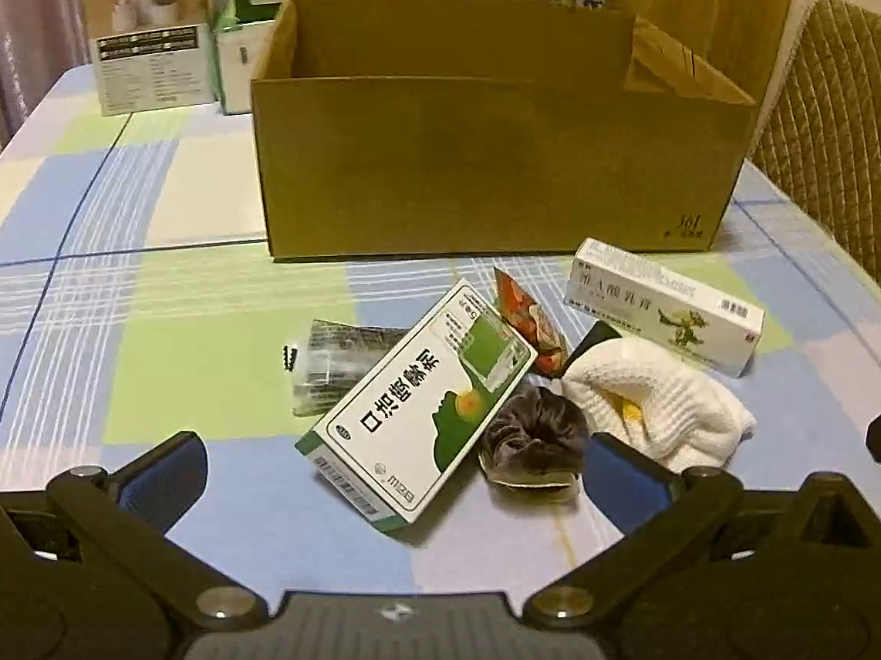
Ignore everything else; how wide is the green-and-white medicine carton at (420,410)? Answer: ~56 mm
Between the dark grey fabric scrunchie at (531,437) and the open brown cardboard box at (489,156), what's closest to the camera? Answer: the dark grey fabric scrunchie
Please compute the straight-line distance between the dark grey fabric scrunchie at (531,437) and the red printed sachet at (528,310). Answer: ~77 mm
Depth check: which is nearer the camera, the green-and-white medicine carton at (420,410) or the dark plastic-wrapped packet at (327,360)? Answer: the green-and-white medicine carton
